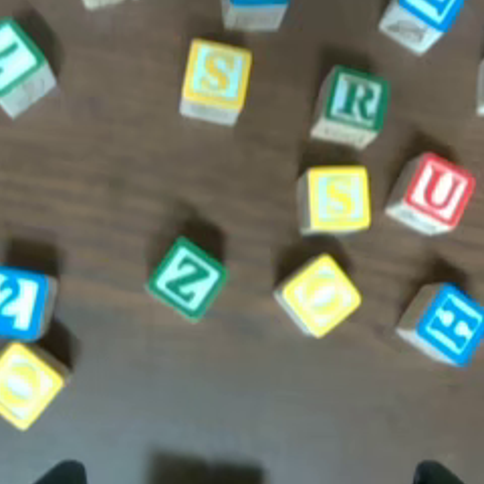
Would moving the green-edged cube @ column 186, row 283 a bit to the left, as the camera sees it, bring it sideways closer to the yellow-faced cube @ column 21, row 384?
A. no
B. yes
B. yes
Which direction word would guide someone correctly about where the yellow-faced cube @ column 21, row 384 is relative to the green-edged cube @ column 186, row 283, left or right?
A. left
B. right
A. left
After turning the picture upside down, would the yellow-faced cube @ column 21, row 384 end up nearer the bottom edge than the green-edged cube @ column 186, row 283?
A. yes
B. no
B. no
